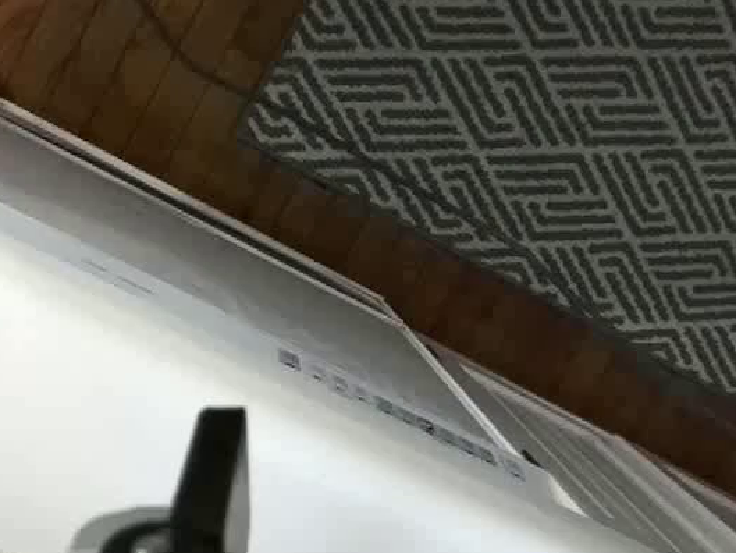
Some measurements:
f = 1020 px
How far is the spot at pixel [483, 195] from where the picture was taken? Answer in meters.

Approximately 1.511 m

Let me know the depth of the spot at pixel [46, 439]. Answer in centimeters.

Approximately 52.4 cm

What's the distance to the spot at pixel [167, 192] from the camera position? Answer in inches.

Approximately 53.6 in

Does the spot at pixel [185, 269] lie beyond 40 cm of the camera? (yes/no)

Yes

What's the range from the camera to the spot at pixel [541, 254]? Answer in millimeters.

Approximately 1547 mm

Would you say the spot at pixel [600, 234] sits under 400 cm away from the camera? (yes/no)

Yes

